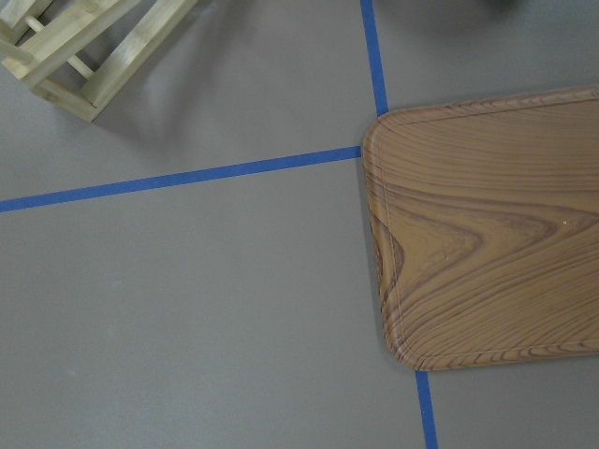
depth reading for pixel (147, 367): 38 cm.
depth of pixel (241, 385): 37 cm.
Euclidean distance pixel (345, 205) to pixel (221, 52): 17 cm.
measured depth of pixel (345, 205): 37 cm.
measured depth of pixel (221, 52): 38 cm.
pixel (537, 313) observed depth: 35 cm.
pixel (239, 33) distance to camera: 38 cm.
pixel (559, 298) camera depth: 35 cm.
